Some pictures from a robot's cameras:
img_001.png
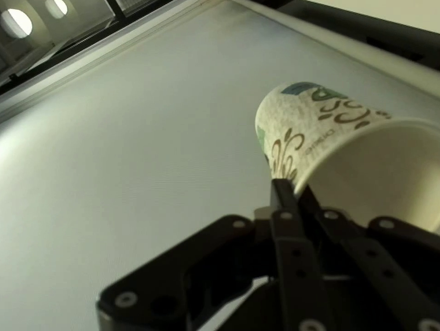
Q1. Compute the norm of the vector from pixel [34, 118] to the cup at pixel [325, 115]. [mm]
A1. approximately 1380 mm

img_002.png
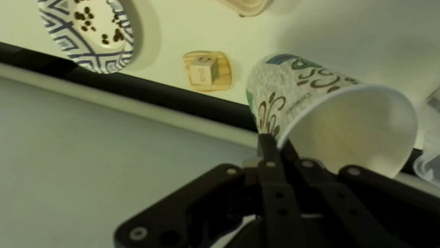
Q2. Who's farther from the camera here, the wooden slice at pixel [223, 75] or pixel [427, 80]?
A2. the wooden slice at pixel [223, 75]

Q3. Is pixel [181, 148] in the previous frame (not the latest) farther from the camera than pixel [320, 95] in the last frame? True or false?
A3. true

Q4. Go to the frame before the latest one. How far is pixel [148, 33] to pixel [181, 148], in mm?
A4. approximately 1282 mm

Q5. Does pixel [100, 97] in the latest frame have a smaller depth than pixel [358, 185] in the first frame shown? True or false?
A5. false

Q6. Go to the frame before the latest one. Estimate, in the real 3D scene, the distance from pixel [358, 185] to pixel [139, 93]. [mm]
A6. approximately 900 mm

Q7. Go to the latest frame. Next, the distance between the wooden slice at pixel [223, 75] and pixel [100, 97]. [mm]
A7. approximately 271 mm

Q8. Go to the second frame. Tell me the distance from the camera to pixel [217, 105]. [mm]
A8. approximately 484 mm

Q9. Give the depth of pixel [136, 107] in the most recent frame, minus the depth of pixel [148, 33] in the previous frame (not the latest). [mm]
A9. -1179 mm

